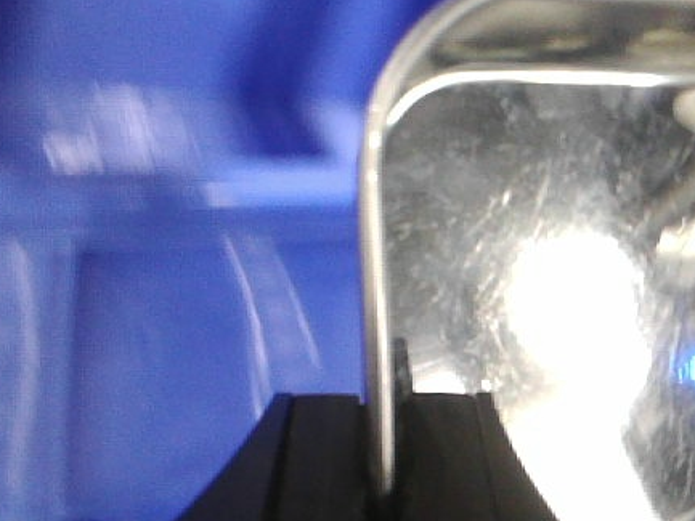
What's the camera depth reading for the surface at column 116, row 318, in cm?
=> 28.8 centimetres.
what depth is the surface at column 286, row 436 at
[cm]
=> 9.9 centimetres.
distance camera the silver tray at column 596, row 318
[cm]
=> 15.8 centimetres.
Estimate depth: the surface at column 679, row 422. [cm]
=> 16.1 centimetres.
In this image, is the surface at column 673, row 497 over 23 centimetres away from the camera? (yes/no)
=> No.
Which has the larger depth value, the surface at column 209, row 93 or the surface at column 682, row 186?
=> The surface at column 209, row 93.
Tell me how far into the scene the surface at column 556, row 395 sits, measured from the camera. [cm]
=> 15.5 centimetres.
